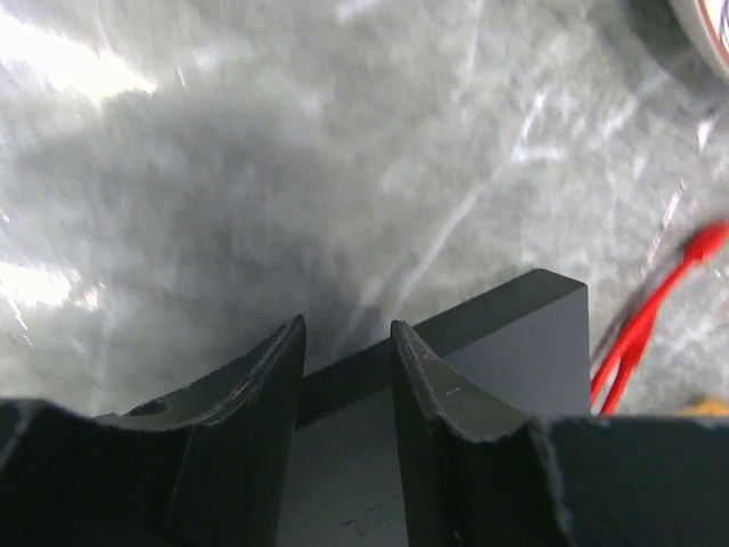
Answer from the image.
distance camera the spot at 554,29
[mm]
164 millimeters.
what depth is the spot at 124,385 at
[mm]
134 millimeters.
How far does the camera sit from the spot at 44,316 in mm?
120 millimeters.
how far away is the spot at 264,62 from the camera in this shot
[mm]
126 millimeters.
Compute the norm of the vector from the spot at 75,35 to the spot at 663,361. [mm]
309 millimeters.
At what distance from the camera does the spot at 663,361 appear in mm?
259 millimeters.
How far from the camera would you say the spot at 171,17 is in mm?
114 millimeters.
